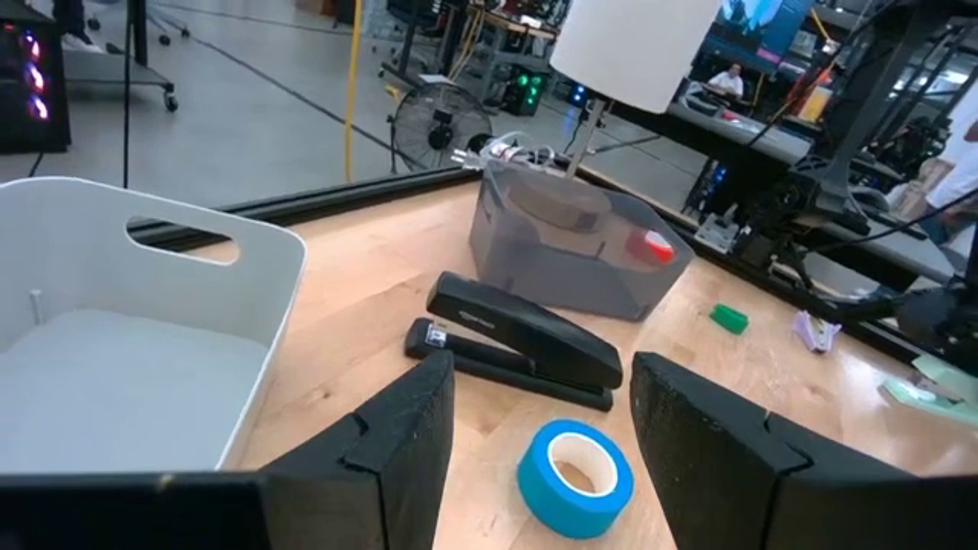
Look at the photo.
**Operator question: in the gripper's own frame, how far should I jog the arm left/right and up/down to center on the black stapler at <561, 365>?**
Right: 3.7 cm, down: 11.9 cm.

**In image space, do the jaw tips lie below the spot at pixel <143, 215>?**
Yes.

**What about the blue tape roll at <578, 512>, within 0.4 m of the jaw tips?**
Yes.

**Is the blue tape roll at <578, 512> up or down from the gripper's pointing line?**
Down.

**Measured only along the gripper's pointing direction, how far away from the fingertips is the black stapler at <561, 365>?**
20.9 cm.

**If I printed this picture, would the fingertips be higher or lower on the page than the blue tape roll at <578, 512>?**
Higher.

